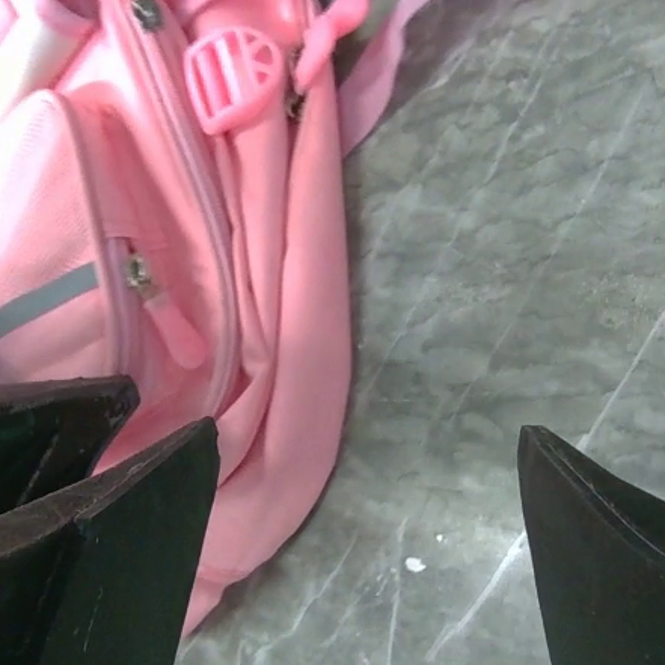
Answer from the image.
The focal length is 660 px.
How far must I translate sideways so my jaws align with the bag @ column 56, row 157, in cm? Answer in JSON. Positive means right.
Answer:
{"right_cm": -12}
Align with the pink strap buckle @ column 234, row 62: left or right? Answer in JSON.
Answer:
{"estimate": "left"}
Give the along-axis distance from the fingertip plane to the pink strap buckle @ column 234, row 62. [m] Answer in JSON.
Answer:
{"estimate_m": 0.15}
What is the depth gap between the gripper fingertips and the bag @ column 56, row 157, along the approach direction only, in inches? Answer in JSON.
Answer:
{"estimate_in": 5}
